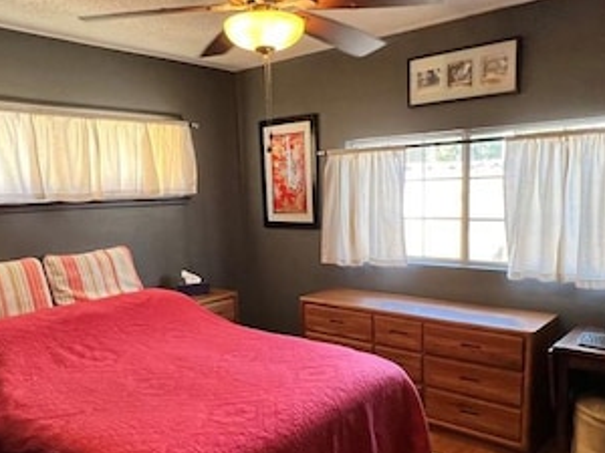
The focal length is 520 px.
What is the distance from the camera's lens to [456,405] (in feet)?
9.59

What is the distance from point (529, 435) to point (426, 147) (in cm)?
187

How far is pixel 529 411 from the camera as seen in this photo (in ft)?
8.75

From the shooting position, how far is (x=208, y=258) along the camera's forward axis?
430 centimetres

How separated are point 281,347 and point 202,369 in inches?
16.8

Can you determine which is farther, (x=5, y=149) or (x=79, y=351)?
(x=5, y=149)

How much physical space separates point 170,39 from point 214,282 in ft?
6.16

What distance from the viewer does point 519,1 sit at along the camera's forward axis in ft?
9.85

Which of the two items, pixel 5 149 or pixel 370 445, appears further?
pixel 5 149

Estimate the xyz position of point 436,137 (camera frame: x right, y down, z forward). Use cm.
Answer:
(88, -55, 343)

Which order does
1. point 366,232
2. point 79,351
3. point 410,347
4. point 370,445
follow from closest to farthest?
point 370,445, point 79,351, point 410,347, point 366,232

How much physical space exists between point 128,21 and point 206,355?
2.00 m

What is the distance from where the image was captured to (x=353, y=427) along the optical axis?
2038 millimetres

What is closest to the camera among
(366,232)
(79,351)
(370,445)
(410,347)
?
(370,445)

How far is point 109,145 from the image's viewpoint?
3.59 m

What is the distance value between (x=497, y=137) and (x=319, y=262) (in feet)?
5.39

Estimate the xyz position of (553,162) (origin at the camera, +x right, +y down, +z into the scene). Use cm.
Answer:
(139, -34, 290)

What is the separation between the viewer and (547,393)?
2.82 m

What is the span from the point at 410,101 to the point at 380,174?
0.51 metres

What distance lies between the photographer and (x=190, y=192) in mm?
4077

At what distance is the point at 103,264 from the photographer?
11.2 ft

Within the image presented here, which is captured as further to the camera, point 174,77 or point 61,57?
point 174,77

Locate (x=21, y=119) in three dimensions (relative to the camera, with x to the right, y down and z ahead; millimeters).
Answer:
(-1668, -614, 3199)
